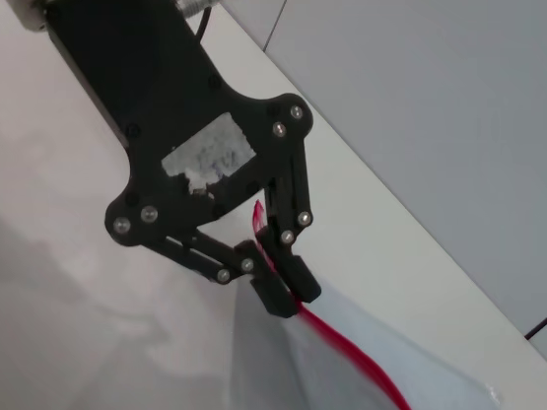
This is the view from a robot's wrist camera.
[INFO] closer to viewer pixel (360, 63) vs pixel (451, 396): Pixel (451, 396)
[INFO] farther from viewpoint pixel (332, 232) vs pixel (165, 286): Pixel (332, 232)
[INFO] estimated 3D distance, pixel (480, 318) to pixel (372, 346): 4.6in
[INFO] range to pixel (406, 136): 20.5in
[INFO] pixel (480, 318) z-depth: 18.5in
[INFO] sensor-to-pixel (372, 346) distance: 16.0in
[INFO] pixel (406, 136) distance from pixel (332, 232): 4.6in
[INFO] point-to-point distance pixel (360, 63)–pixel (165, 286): 11.2in
